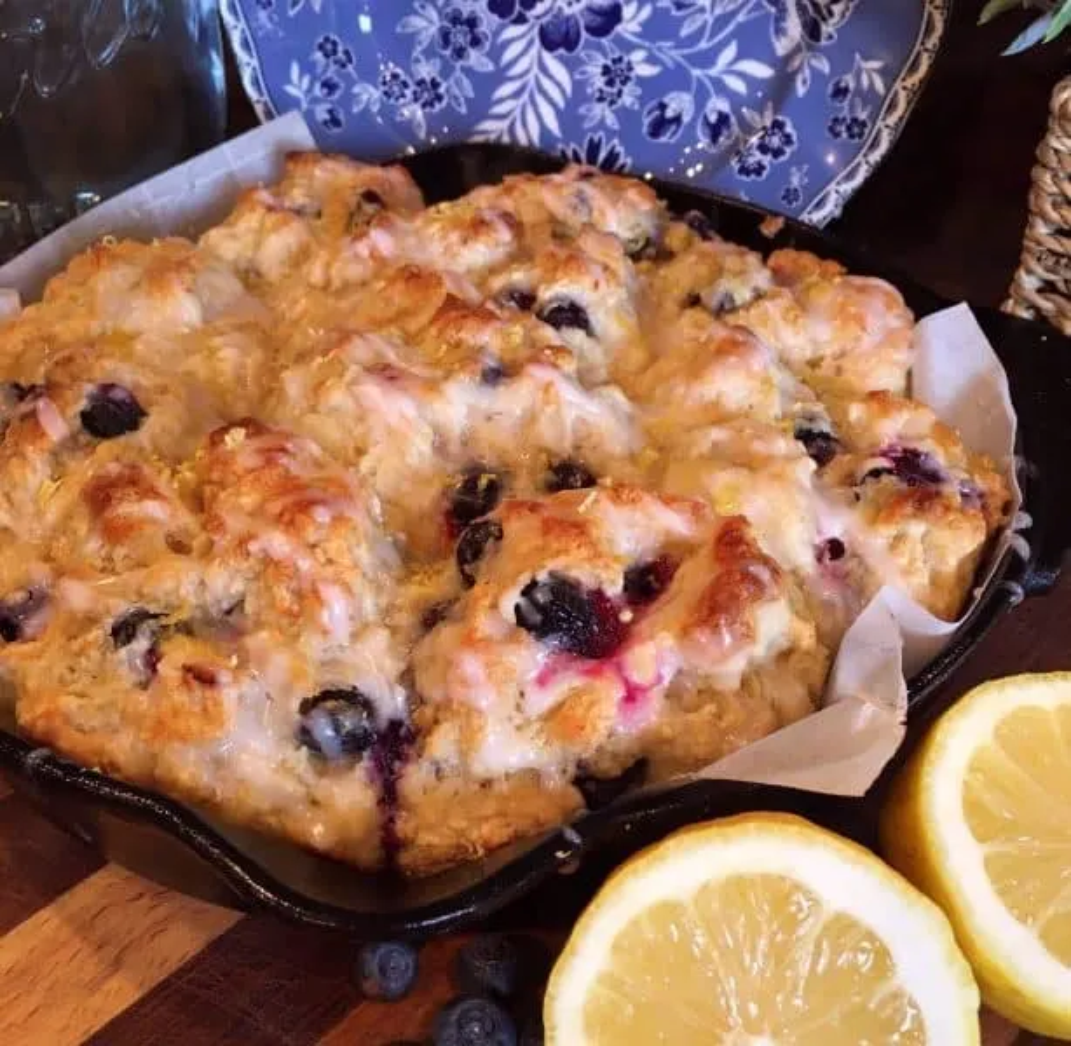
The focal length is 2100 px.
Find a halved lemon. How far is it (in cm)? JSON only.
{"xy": [761, 947], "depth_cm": 31.6}
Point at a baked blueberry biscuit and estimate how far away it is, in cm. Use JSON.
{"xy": [597, 659], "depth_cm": 33.2}
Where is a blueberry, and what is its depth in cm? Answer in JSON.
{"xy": [569, 616], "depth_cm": 33.1}
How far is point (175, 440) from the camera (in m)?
0.371
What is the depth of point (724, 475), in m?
0.354
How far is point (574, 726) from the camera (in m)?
0.325
